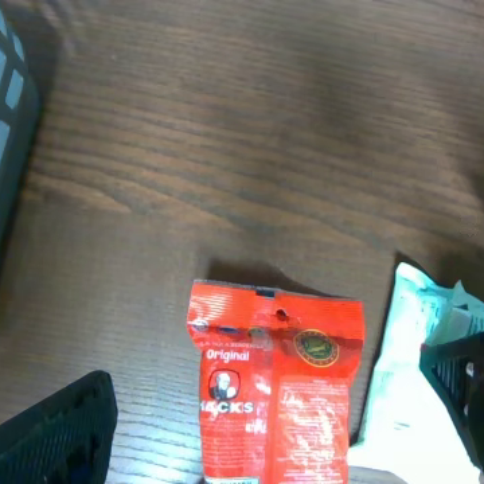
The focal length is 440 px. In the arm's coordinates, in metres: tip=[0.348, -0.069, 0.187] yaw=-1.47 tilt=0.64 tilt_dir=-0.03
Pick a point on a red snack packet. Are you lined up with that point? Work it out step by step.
Red snack packet: pixel (278, 340)
Spot straight below the gripper: (260, 349)
Error right in the image ≈ 0.012 m
Error up in the image ≈ 0.005 m
Image right, in the arm's axes = (cos(yaw), sin(yaw)) = (cos(-1.47), sin(-1.47)) = (0.101, -0.995)
Image up, in the arm's axes = (-sin(yaw), cos(yaw)) = (0.995, 0.101)
Move = error right × image right + error up × image up = 0.012 × (0.101, -0.995) + 0.005 × (0.995, 0.101) = (0.006, -0.011) m
Goal = tip + move = (0.348, -0.069) + (0.006, -0.011) = (0.354, -0.080) m
Length of the move = √(0.006² + (-0.011)²) = 0.013 m
Lined up (within 0.02 m)? 0.013 < 0.02, so yes
